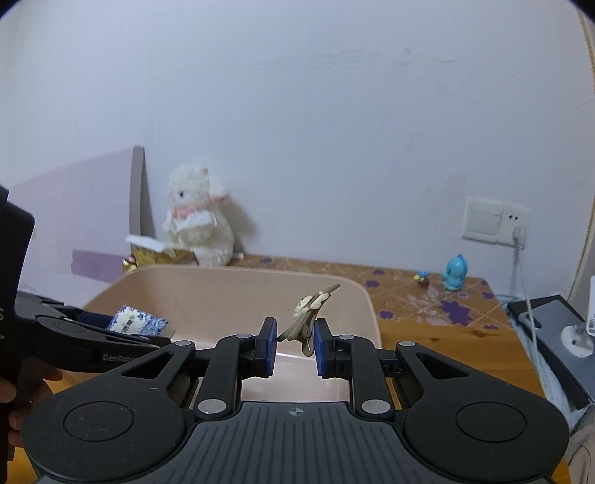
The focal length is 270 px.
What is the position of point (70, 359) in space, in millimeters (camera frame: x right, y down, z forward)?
(-123, 54, 107)

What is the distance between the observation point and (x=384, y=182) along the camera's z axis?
1.708 ft

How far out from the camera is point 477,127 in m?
0.418

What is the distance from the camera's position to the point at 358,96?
0.464m

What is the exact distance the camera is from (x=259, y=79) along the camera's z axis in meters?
0.495

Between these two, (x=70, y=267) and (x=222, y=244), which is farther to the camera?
(x=70, y=267)

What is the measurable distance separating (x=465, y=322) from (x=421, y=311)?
0.083m

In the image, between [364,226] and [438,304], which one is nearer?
[438,304]

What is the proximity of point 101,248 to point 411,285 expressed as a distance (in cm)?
82.2

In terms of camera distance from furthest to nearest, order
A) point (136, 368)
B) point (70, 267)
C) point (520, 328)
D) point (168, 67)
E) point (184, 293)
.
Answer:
point (70, 267)
point (168, 67)
point (520, 328)
point (184, 293)
point (136, 368)

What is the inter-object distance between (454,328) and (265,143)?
50.5 cm

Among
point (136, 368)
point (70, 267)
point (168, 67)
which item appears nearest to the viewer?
point (136, 368)

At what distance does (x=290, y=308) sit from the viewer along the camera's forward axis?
0.323 metres

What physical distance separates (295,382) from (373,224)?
373mm

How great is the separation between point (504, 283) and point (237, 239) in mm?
658

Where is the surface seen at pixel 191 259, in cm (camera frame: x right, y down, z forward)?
(-20.4, -0.3, 52.3)

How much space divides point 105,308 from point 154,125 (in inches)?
21.09

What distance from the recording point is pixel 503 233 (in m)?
0.478

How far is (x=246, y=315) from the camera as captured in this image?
339 mm

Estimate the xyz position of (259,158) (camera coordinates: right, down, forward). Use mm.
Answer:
(-78, -220, 567)

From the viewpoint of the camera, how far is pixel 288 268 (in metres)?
0.591

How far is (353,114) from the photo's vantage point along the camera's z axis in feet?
1.581

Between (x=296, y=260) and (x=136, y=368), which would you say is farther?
(x=296, y=260)
